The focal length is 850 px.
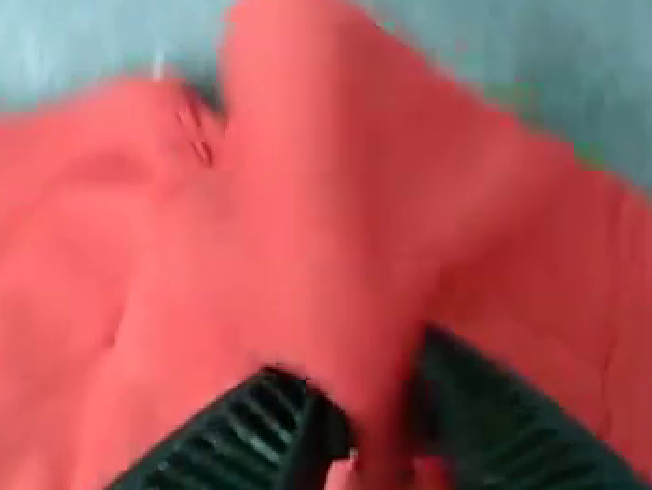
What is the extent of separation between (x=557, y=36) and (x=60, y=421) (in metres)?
0.175

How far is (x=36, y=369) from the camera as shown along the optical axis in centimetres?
23.8

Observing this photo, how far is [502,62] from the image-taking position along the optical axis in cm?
24.2

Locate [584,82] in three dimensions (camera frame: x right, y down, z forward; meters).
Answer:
(0.075, -0.047, 0.240)

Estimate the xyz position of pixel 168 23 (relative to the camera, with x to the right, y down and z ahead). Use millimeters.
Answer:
(-47, -67, 256)

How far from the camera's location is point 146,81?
24.4 centimetres

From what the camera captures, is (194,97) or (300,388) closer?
(300,388)

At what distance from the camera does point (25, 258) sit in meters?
0.239

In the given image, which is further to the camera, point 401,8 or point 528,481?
point 401,8

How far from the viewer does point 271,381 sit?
4.68 inches

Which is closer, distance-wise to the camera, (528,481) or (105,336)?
(528,481)

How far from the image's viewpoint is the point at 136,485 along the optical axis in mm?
96

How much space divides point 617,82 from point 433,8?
0.191 feet

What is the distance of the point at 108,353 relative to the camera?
235 mm

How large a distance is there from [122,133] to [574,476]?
174mm

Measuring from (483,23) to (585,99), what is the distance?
0.038 m

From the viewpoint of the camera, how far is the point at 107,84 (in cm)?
25.2
